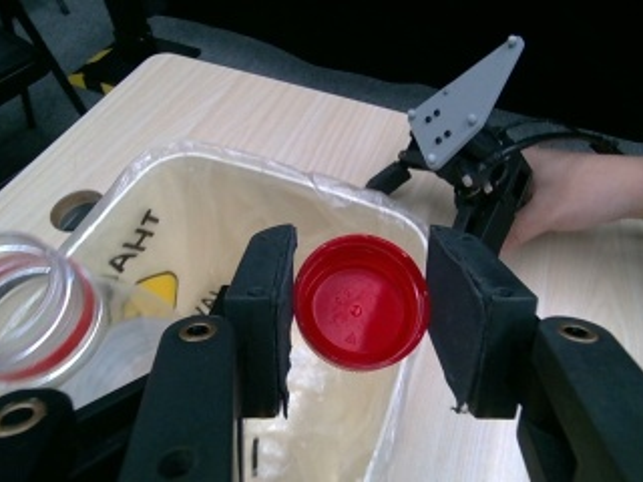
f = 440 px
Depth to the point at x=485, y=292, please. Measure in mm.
76 mm

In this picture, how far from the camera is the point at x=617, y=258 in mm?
374 mm

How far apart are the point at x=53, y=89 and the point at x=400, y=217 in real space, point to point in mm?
1646 mm

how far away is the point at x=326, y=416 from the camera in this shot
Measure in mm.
292 mm

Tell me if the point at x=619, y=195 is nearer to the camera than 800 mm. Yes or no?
yes

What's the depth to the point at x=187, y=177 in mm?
249 mm

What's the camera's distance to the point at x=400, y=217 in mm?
214 mm

